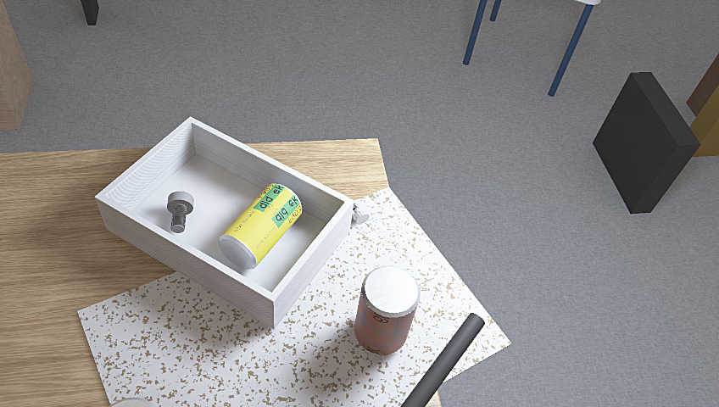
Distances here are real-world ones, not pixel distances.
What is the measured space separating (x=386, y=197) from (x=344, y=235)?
11.1 cm

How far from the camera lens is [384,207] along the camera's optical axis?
98.8 cm

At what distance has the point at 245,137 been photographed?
2.241m

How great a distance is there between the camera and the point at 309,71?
2.512m

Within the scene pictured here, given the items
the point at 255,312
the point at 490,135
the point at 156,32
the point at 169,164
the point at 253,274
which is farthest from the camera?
the point at 156,32

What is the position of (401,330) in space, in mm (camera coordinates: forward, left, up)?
(777, -53, -160)

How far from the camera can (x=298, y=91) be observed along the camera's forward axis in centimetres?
242.9

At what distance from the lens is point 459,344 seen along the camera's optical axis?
71.5 centimetres

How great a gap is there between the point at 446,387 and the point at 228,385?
105.1cm

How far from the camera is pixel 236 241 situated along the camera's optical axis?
0.838 metres

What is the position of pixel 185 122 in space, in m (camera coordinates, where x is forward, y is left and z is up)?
(0.960, 0.271, 0.126)

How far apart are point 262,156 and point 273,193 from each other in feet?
0.232

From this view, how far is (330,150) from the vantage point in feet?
3.477

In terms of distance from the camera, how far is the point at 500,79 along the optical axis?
8.531 ft

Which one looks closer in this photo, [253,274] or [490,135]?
[253,274]

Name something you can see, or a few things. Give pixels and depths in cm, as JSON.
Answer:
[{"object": "bolt", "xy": [180, 209], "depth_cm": 90.7}, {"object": "can", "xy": [386, 309], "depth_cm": 74.3}]

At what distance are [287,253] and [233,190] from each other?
0.147 meters

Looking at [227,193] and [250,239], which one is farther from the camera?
[227,193]
